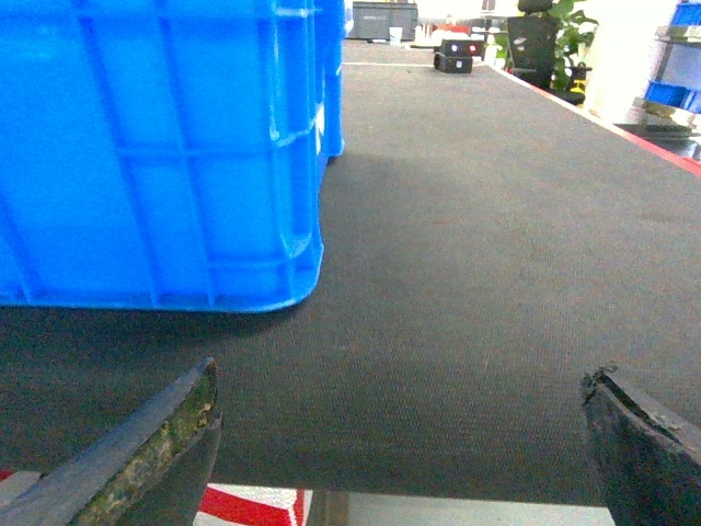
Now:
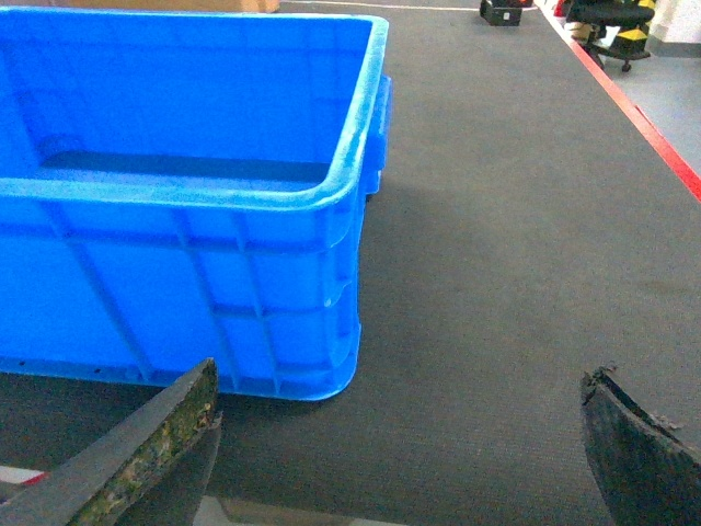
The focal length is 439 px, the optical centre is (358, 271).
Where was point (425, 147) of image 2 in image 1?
[390, 134]
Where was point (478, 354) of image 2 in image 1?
[469, 272]
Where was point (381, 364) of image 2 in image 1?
[351, 284]
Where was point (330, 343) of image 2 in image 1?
[281, 215]
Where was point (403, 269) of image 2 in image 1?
[373, 210]
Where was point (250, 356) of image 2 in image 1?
[175, 241]
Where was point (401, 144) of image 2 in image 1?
[365, 132]
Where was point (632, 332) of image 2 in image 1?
[642, 250]
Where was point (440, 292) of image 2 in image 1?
[418, 226]
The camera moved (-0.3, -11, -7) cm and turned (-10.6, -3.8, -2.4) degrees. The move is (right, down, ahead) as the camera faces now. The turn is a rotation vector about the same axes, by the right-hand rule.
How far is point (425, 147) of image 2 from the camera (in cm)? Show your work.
Match in image 1: (390, 134)
Lens distortion: small
With the camera's turn undone = (390, 134) rotated by (10.6, 3.8, 2.4) degrees = (431, 39)
Parallax in y = 39 - 147 = -108 px
Pixels from centre = 39 - 271 = -232 px
Depth = (focal length * move down - pixels from centre * move ahead) / parallax = (439 * (-11) - (-232) * (-7)) / (-108) = (-4829 - 1624) / (-108) = -6453 / (-108) = 59.8 cm
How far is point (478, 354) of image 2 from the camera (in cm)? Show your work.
Match in image 1: (469, 272)
Lens distortion: small
With the camera's turn undone = (469, 272) rotated by (10.6, 3.8, 2.4) degrees = (504, 195)
Parallax in y = 195 - 354 = -159 px
Pixels from centre = 195 - 271 = -76 px
Depth = (focal length * move down - pixels from centre * move ahead) / parallax = (439 * (-11) - (-76) * (-7)) / (-159) = (-4829 - 532) / (-159) = -5361 / (-159) = 33.7 cm
